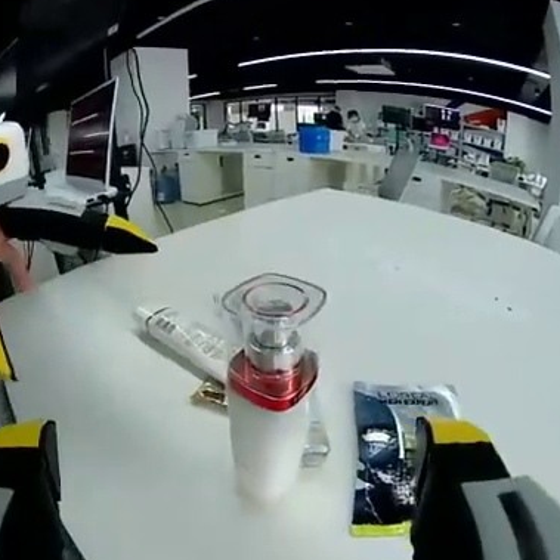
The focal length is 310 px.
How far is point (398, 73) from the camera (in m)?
4.068
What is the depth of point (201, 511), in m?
0.180
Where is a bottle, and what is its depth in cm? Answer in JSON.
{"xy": [274, 370], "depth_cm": 13.2}
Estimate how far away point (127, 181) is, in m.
0.743
